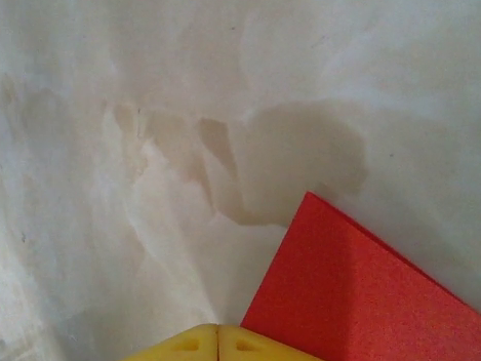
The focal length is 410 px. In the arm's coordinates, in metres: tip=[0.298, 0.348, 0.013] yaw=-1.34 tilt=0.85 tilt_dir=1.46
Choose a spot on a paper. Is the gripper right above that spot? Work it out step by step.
Paper: pixel (399, 333)
Spot straight below the gripper: (228, 341)
Gap right in the picture ≈ 0.040 m
Gap up in the picture ≈ 0.019 m
Picture right, in the arm's axes = (cos(yaw), sin(yaw)) = (cos(-1.34), sin(-1.34)) = (0.229, -0.973)
Picture up, in the arm's axes = (-sin(yaw), cos(yaw)) = (0.973, 0.229)
Move = gap right × picture right + gap up × picture up = 0.040 × (0.229, -0.973) + 0.019 × (0.973, 0.229) = (0.028, -0.035) m
Target = tip + move = (0.298, 0.348) + (0.028, -0.035) = (0.326, 0.313) m
Length of the move = √(0.028² + (-0.035)²) = 0.045 m
Lined up (within 0.02 m)? 0.045 ≥ 0.02, so no
